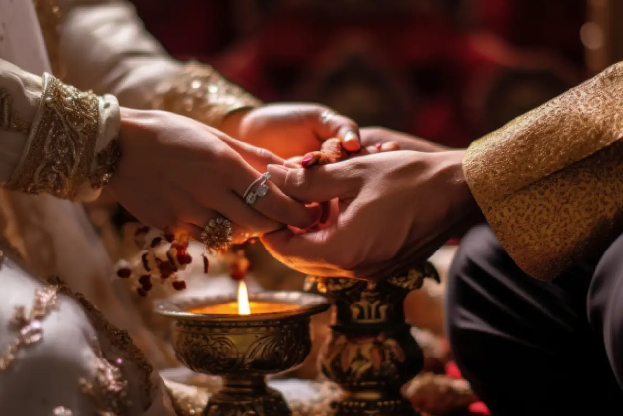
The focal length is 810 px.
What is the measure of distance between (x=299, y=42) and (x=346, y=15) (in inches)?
8.0

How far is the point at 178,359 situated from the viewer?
2.59 feet

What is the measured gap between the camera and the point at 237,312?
0.80 metres

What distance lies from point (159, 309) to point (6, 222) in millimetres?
240

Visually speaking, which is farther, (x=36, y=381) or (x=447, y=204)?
(x=447, y=204)

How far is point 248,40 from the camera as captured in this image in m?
3.03

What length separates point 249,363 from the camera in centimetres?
75

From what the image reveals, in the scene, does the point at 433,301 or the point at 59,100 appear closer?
the point at 59,100

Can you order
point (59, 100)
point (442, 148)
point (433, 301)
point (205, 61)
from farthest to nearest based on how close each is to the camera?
point (205, 61), point (433, 301), point (442, 148), point (59, 100)

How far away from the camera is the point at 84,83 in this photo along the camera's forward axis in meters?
1.12

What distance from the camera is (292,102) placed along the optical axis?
3.02 meters

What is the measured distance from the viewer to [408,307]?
1.29 metres

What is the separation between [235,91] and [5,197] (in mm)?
335

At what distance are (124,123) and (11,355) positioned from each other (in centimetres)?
26

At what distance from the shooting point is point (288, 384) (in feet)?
3.36

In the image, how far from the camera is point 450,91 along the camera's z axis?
3129 millimetres

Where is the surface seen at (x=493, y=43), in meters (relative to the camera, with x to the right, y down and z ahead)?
(0.69, -0.62, 3.06)

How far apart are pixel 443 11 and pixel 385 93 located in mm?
383

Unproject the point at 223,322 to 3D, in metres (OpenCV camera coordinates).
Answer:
(-0.08, 0.10, 0.73)

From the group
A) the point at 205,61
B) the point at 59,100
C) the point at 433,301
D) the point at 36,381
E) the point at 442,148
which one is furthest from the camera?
the point at 205,61

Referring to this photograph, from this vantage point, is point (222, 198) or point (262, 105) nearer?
point (222, 198)

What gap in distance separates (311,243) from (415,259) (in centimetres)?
11

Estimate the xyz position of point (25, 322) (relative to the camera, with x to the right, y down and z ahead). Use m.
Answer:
(-0.23, 0.09, 0.65)
